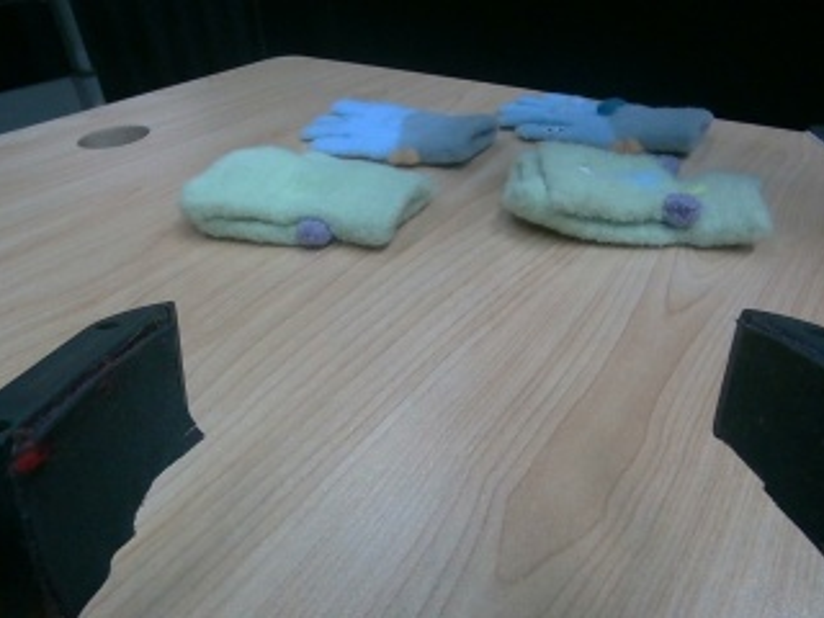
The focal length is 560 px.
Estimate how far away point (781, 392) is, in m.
0.078
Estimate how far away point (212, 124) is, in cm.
41.7
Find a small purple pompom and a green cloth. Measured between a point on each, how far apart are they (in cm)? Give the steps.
Small purple pompom: at (681, 202), depth: about 23.9 cm
Green cloth: at (271, 186), depth: about 27.0 cm
Gap in the image plane: about 18.3 cm
Depth gap = 27.0 - 23.9 = 3.1 cm
Total distance = sqrt(gap in the image plane^2 + depth gap^2) = sqrt(18.3^2 + 3.1^2) = 18.6 cm
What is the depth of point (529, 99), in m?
0.405
